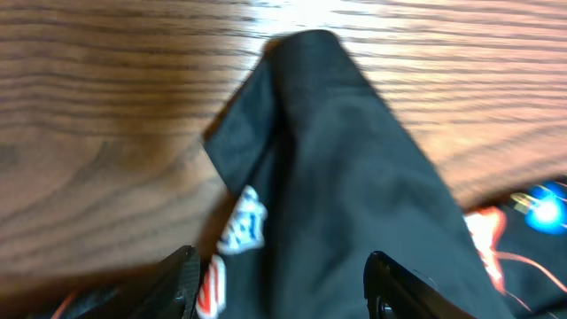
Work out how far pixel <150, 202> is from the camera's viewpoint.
0.110 meters
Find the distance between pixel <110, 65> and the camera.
0.091 meters
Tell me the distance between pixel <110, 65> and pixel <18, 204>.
0.060 meters
